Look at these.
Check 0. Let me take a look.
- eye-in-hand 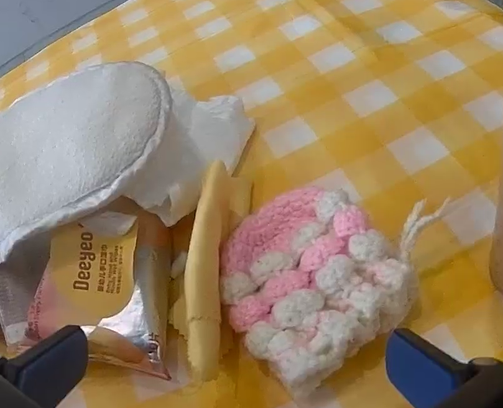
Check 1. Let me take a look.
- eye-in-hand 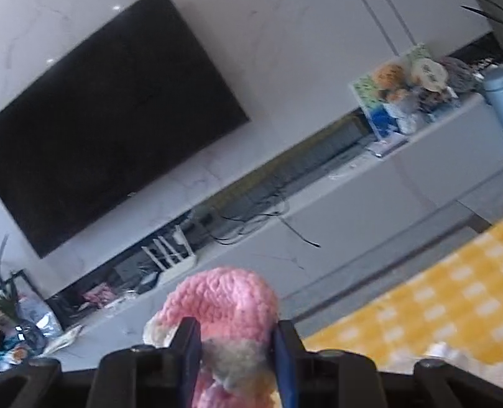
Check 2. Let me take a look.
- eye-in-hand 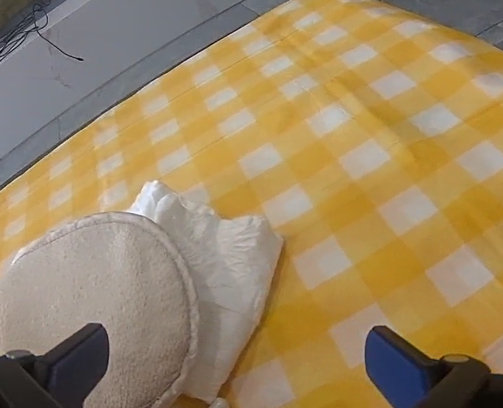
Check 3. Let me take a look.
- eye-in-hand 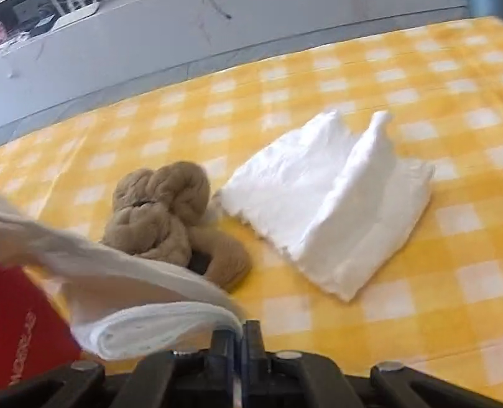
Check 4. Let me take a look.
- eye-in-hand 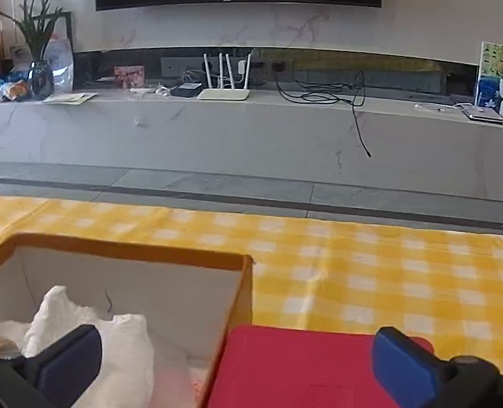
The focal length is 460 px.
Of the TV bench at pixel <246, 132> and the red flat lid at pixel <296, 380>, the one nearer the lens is the red flat lid.
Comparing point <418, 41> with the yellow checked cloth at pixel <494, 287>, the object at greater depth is point <418, 41>.
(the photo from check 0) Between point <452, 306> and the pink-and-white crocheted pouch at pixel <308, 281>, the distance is 0.07 metres.
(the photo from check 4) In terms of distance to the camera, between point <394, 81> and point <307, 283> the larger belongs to point <394, 81>.
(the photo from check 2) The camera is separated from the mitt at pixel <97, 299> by 0.23 metres.
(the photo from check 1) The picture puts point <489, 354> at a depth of 0.44 metres.
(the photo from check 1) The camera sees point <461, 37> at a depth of 1.82 metres.
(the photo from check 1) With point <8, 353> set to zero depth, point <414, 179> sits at -0.36 metres.
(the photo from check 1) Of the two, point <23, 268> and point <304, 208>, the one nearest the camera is point <304, 208>.
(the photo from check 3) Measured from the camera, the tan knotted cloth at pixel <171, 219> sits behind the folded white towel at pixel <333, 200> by 0.06 metres.
